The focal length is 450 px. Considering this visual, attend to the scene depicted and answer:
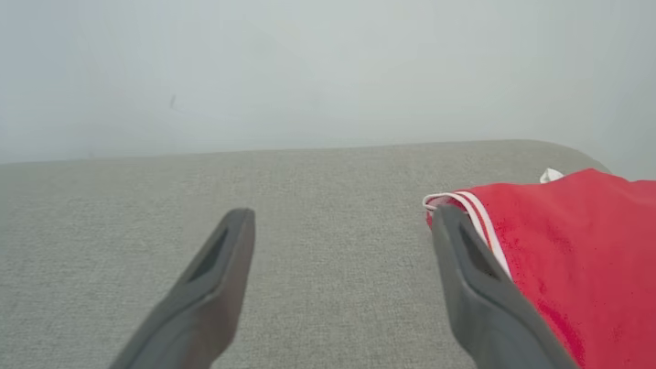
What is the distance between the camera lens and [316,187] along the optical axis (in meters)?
0.377

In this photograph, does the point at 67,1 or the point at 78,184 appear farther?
the point at 67,1

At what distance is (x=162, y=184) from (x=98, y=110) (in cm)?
25.5

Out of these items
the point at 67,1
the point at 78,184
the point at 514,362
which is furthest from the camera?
the point at 67,1

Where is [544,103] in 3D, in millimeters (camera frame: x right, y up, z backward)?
(297, 111, -603)

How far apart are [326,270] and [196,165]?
18.8 cm

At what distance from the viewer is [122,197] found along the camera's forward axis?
1.204ft

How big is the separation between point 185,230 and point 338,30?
32.4cm

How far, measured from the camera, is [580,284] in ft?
0.726

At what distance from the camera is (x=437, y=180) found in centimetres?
38.8

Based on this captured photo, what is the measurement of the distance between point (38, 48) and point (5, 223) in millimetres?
284

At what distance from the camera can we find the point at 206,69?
55.7 cm

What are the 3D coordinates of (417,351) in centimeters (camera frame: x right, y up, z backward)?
(4.9, -9.1, -23.9)

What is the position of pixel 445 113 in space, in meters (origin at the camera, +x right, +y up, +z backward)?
(0.157, 0.096, -0.600)

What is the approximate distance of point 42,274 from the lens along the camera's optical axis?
291mm

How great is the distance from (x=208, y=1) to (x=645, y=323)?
0.504 m

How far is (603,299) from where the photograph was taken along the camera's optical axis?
0.211m

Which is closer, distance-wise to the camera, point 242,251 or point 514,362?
point 514,362

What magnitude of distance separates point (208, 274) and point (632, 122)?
72.0cm

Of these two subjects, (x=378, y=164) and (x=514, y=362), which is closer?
(x=514, y=362)

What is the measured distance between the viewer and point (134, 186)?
1.257 ft

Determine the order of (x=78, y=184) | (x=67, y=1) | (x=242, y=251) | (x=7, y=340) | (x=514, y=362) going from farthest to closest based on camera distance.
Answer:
(x=67, y=1) → (x=78, y=184) → (x=7, y=340) → (x=242, y=251) → (x=514, y=362)

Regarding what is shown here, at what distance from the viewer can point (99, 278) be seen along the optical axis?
28.6 cm
